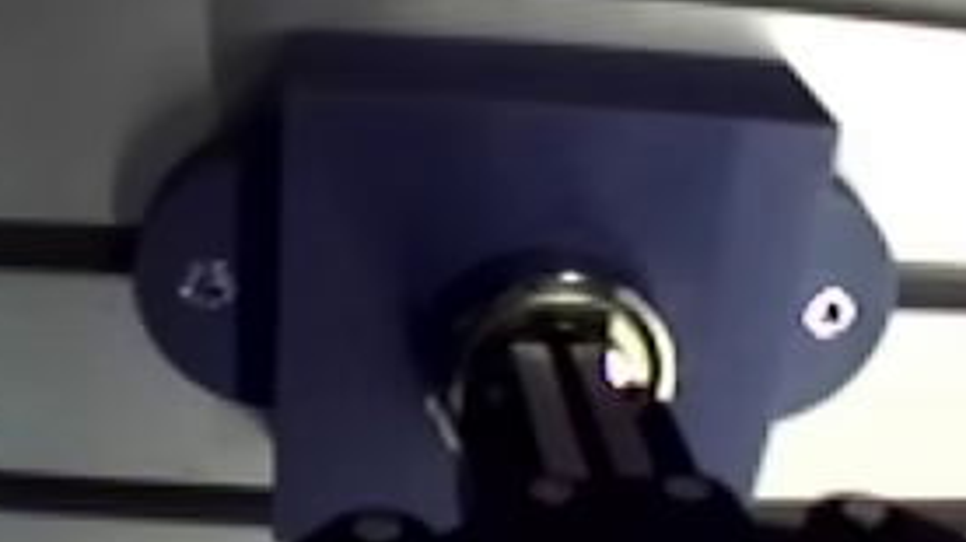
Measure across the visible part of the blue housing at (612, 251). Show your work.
True size ≈ 11.3 cm
Opposite edges: (137, 303), (872, 224)
Apparent size = √((872 - 137)² + (303 - 224)²) = 739 px
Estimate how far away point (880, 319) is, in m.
0.201
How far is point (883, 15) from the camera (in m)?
0.189
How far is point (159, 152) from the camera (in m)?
0.202
